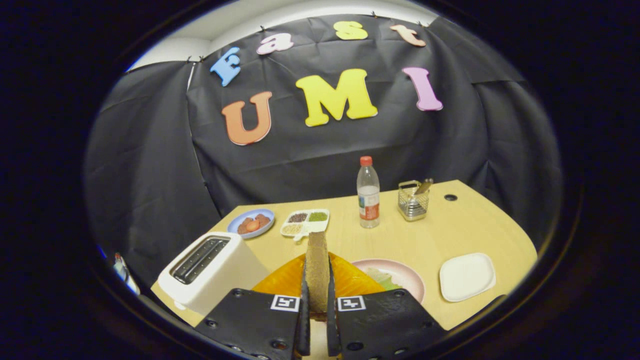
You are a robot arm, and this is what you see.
Prompt: Give me the direct distance from the orange plate seen at column 285, row 280 to the pink plate seen at column 407, row 277. [m]
Response: Roughly 0.281 m.

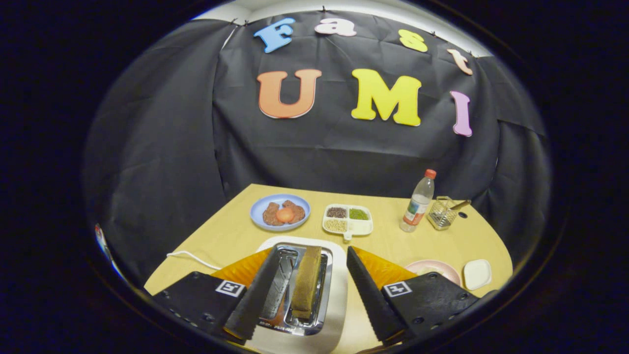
Prompt: Give me the direct distance from the point at column 301, row 234 to the point at column 332, row 188. [m]
Response: Roughly 0.414 m.

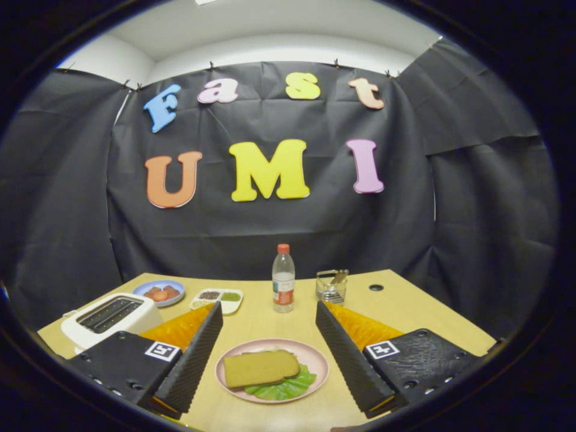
Prompt: Give me the direct distance from the pink plate seen at column 314, row 359 to the point at column 234, row 318. [m]
Response: Roughly 0.272 m.

